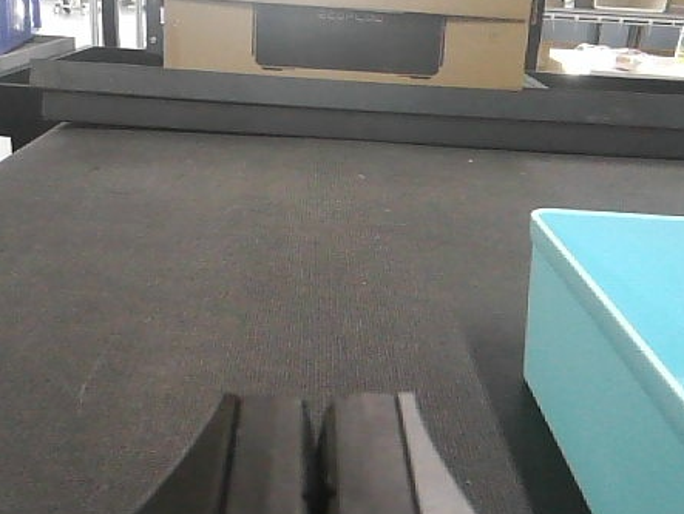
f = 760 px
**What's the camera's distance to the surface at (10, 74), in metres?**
1.386 m

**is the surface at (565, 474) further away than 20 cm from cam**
yes

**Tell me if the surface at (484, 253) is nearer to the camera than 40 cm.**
no

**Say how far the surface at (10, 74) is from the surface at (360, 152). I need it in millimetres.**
822 mm

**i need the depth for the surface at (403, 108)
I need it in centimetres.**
96.0 cm

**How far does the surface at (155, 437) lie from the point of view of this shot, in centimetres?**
37.9 cm

